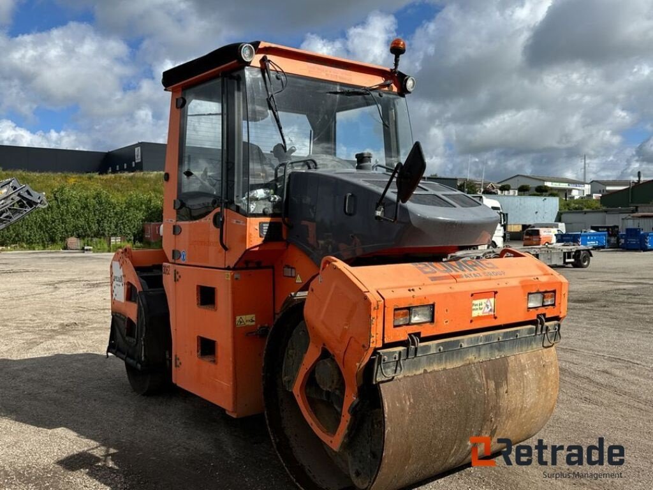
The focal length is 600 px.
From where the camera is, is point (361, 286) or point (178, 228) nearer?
point (361, 286)

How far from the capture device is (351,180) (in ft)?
12.1

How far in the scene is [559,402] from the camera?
5.63m

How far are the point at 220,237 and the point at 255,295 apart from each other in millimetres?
483

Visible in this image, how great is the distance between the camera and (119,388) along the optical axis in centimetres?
620

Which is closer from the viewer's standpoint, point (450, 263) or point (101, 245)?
point (450, 263)

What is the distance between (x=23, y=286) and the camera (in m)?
15.1

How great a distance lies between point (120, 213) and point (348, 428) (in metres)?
33.9

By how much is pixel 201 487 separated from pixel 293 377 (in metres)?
0.99

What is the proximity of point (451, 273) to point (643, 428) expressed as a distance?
2.79 metres

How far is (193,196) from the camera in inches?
186

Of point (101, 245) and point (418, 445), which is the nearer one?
point (418, 445)

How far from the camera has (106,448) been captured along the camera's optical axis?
4.55m

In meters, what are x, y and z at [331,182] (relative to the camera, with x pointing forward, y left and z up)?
(3.77, -0.03, 0.39)

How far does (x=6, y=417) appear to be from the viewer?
5273 mm

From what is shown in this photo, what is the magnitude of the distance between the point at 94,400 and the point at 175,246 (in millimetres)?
1964

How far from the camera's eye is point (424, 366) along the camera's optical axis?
3.19m

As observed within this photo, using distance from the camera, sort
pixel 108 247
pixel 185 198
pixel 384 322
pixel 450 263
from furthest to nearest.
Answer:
pixel 108 247 → pixel 185 198 → pixel 450 263 → pixel 384 322

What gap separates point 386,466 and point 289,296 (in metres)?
1.15

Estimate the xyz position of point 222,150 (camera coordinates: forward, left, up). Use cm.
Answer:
(428, 75, 68)

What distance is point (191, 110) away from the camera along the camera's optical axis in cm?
480

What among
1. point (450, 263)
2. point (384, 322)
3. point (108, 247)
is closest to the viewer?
point (384, 322)

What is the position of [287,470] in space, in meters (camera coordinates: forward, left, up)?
(3.67, 0.24, -1.38)
